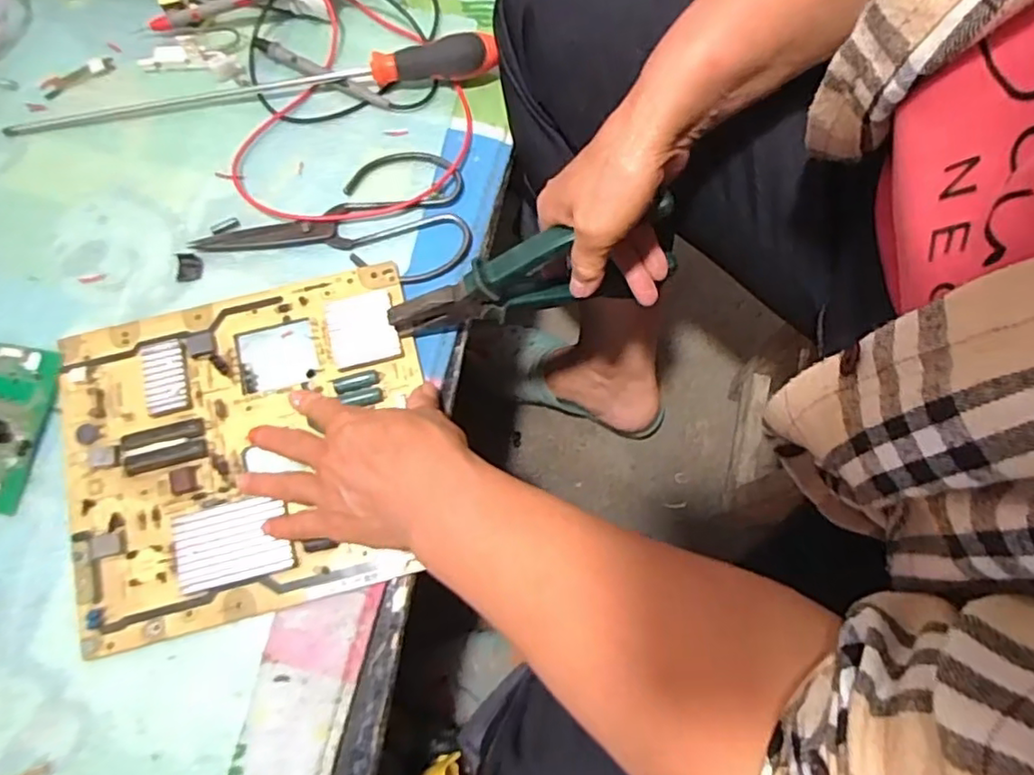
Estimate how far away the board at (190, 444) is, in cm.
43.0
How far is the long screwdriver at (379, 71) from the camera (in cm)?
49.9
